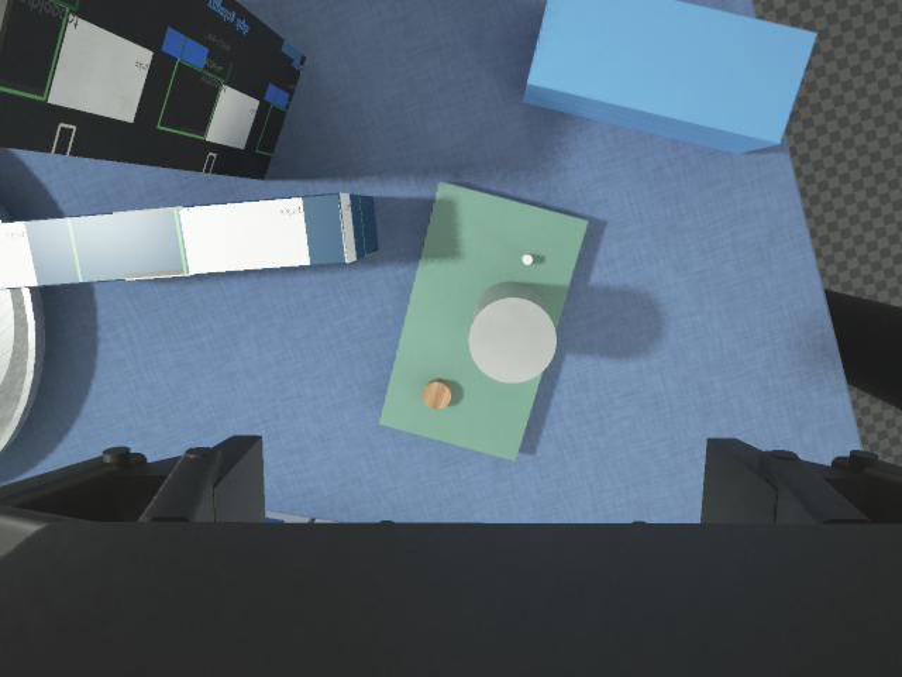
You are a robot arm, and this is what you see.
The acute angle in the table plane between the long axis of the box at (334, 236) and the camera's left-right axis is 5 degrees.
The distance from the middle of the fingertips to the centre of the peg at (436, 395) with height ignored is 5.9 cm.
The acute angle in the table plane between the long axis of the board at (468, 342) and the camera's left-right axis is 75 degrees.
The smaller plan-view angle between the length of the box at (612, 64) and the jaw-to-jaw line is 13 degrees.
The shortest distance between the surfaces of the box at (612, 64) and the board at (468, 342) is 5.5 cm.
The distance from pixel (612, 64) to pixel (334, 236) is 15.7 cm.
